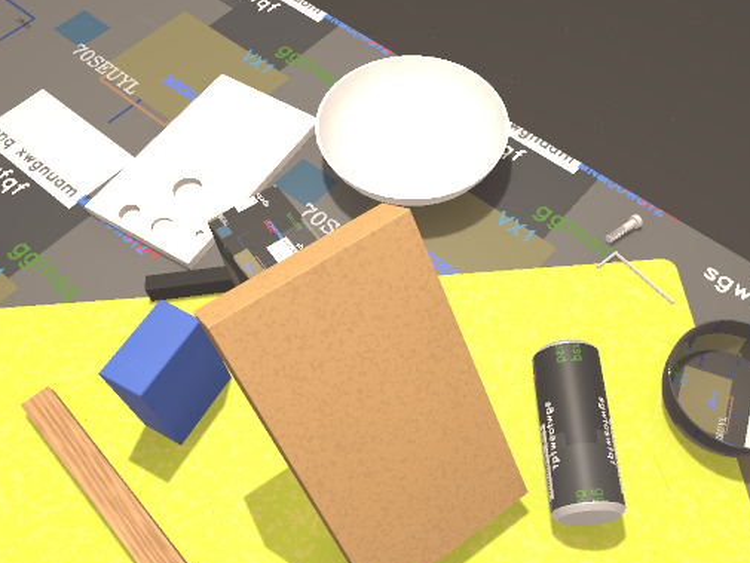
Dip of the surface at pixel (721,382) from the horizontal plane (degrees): 0
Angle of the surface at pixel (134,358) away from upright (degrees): 90
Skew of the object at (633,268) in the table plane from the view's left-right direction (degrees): 52
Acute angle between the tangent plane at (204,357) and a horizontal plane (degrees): 90
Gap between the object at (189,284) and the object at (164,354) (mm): 63
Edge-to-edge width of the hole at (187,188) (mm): 28
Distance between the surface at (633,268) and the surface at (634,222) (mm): 48
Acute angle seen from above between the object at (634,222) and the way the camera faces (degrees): 59
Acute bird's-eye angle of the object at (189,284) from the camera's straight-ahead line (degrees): 87
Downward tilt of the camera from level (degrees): 57
